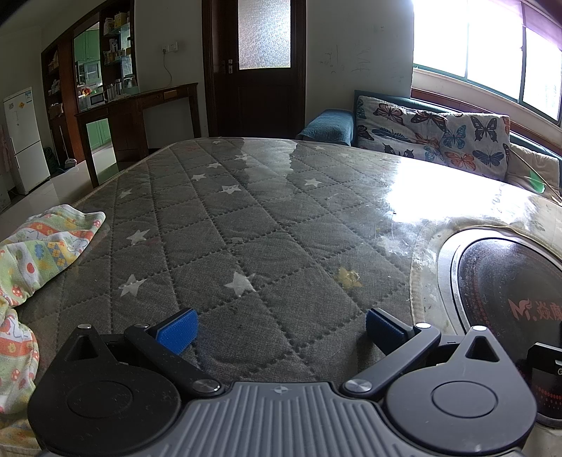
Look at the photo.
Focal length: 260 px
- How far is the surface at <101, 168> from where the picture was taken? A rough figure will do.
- 245 cm
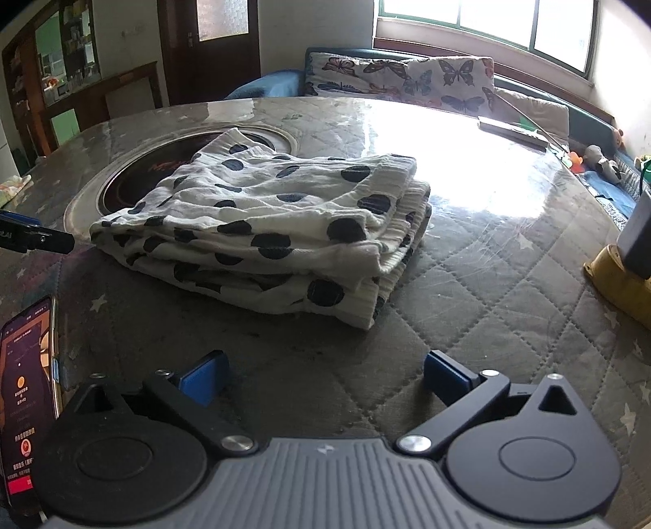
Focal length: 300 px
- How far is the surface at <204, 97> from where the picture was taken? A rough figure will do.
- 205 cm
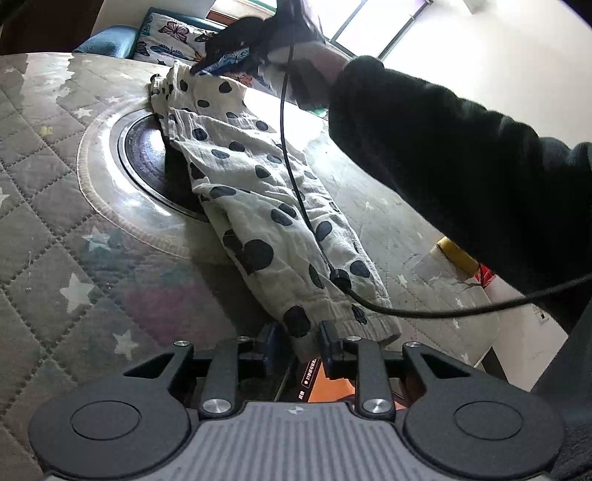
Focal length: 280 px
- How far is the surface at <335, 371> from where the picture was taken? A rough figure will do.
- 10 cm
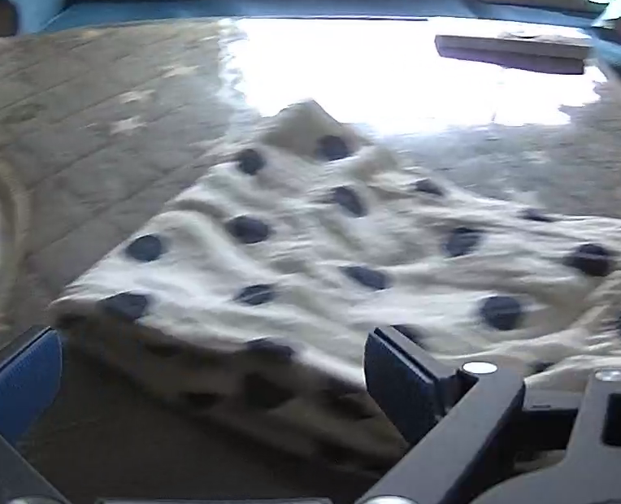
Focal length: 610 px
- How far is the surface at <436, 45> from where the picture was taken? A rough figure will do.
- 50 cm
